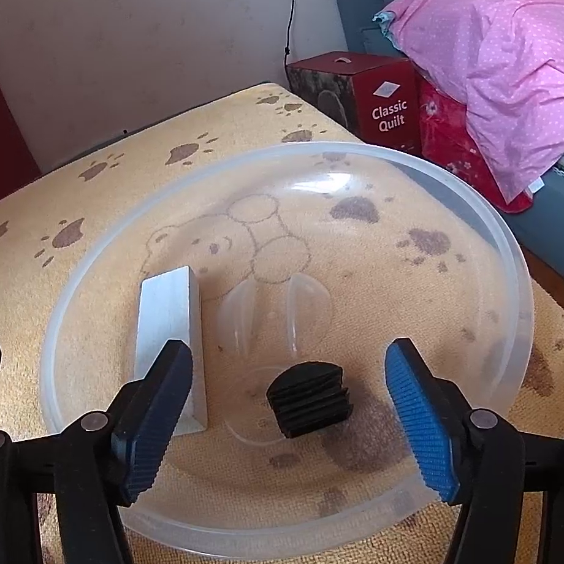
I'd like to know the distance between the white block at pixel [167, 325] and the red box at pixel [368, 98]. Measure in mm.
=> 1212 millimeters
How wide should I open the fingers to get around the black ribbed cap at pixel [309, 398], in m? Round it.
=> 0.03 meters
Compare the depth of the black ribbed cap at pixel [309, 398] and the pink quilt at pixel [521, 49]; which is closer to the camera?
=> the black ribbed cap
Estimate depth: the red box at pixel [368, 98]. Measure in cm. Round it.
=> 120 centimeters
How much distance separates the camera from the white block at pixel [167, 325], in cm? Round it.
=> 17 centimeters
